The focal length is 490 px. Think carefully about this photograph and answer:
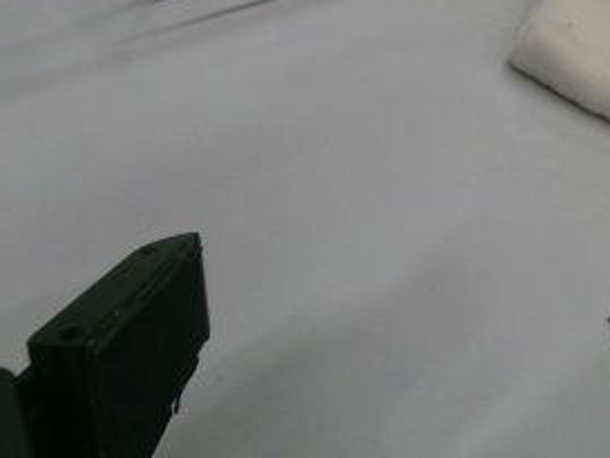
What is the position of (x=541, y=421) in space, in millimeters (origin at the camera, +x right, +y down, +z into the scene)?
(63, 52, 123)

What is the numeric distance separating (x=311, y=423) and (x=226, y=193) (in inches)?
3.01

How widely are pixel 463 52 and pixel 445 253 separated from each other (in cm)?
10.8

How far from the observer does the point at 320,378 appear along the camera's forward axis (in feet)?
0.422

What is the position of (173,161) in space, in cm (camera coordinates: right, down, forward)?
(-4.3, -2.2, 16.7)

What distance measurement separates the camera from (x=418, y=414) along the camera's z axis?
0.124 meters

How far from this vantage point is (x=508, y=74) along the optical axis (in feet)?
0.666

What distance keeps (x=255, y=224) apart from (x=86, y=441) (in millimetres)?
95

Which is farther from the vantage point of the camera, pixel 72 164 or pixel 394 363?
pixel 72 164

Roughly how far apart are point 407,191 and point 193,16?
0.122 metres

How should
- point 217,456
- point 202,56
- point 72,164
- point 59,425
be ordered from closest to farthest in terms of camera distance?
point 59,425
point 217,456
point 72,164
point 202,56

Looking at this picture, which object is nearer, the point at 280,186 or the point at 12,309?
the point at 12,309

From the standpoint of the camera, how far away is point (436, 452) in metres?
0.119

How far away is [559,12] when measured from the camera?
19.9 cm

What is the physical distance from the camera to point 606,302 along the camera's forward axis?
143 millimetres

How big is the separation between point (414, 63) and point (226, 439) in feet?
0.528

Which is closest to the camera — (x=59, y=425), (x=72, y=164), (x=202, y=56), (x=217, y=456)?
(x=59, y=425)

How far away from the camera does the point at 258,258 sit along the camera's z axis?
0.148 meters

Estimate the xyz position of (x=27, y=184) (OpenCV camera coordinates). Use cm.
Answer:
(-8.5, -1.4, 15.9)

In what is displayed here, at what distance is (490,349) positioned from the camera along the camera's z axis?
0.440 feet

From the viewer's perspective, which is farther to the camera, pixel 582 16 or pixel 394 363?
pixel 582 16

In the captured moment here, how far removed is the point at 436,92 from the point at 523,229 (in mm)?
69

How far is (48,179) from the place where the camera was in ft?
0.527
